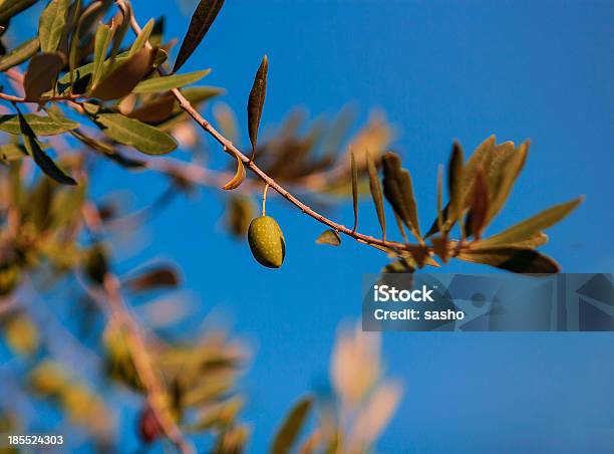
Give me the direct distance from point (390, 161) to the olive fruit at (267, 241). Answer in centimeters. Number only.
Answer:
6.3
From where this photo was taken, how far away is the olive fruit at (267, 241), in centimeters? Number only.
Answer:
45.2
Depth to the olive tree branch at (272, 181), please. Answer in centimeters. Number only.
Answer:
43.3
Range to the green leaf at (533, 224), in centimeters? Number only.
Answer:
40.4
If I'm looking through this camera, how far away is the pointed leaf at (512, 259), in centimeters? Number only.
Answer:
40.8
